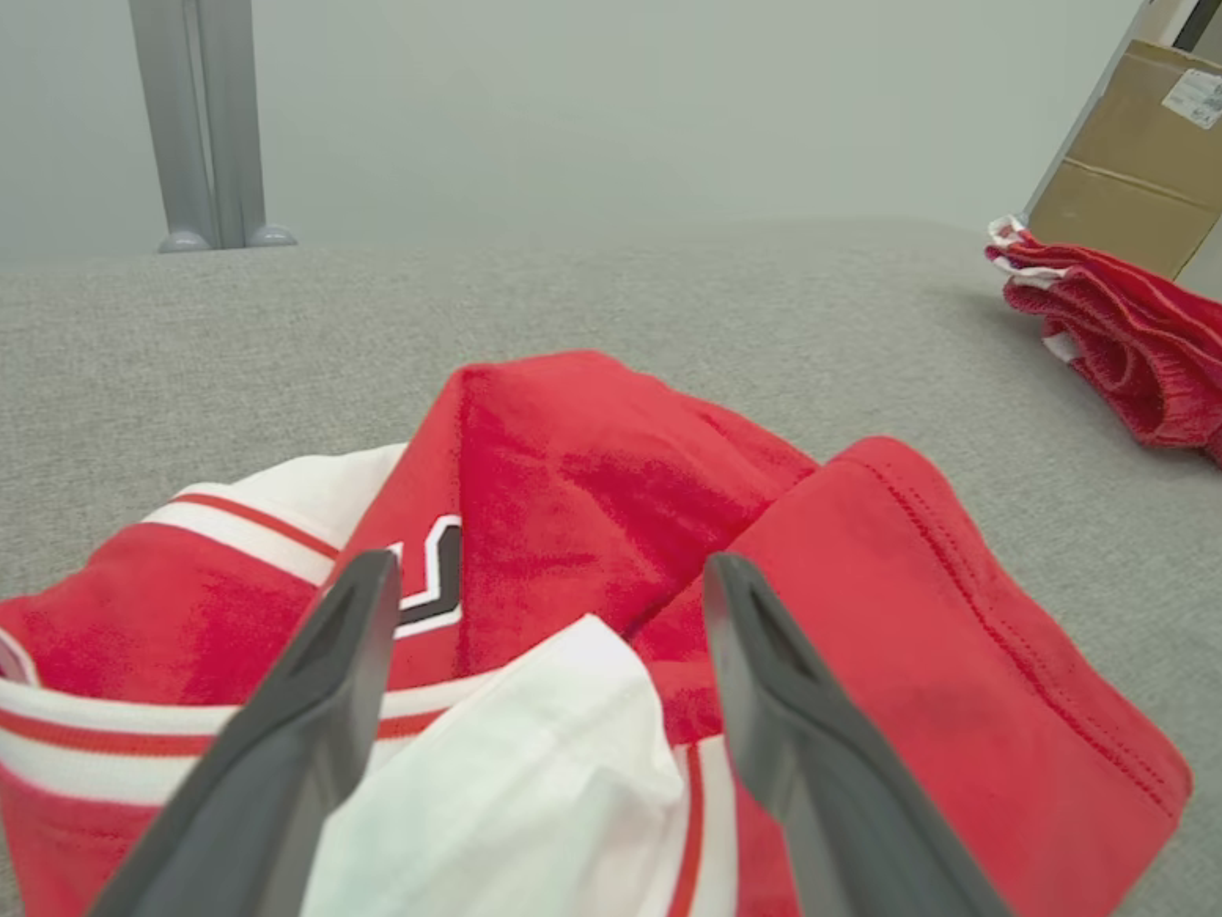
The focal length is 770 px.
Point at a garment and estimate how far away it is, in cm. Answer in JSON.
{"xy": [1210, 383], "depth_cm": 31.1}
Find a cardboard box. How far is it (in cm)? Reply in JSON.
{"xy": [1189, 131], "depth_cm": 96.5}
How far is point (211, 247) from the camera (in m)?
0.614
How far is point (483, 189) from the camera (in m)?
0.677
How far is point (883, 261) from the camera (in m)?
0.454
